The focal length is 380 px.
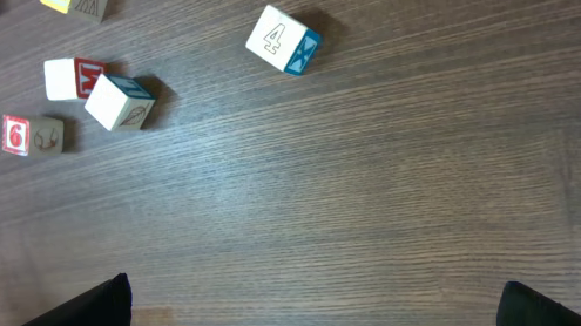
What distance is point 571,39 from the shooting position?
0.199m

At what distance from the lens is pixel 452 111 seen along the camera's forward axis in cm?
22.5

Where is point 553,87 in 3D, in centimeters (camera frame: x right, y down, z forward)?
(14.9, -4.3, 20.5)

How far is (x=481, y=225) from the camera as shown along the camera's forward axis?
0.739ft

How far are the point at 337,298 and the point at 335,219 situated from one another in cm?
5.6

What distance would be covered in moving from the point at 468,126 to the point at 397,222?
0.246 feet

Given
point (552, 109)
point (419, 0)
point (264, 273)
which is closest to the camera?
point (552, 109)

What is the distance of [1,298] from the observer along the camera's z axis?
1.273ft

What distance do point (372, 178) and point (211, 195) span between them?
12.2cm

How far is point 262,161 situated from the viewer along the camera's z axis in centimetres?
27.4

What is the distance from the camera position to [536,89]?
8.18 inches

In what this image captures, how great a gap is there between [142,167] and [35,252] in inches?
5.96

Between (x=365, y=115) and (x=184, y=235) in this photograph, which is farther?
(x=184, y=235)

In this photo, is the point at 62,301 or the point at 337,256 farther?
the point at 62,301

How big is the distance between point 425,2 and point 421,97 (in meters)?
0.057

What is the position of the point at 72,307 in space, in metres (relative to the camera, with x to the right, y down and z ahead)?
(-0.043, 0.029, 0.078)

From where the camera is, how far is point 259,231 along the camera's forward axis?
28.0 cm

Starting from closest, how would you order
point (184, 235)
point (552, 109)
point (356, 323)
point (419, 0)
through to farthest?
point (552, 109)
point (419, 0)
point (356, 323)
point (184, 235)

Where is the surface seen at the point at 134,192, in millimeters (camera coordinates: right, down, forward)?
(-126, 24, 318)

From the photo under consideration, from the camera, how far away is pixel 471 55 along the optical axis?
21.9cm

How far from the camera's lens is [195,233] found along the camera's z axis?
0.300m

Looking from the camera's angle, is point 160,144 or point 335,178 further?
point 160,144

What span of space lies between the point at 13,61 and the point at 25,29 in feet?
0.103
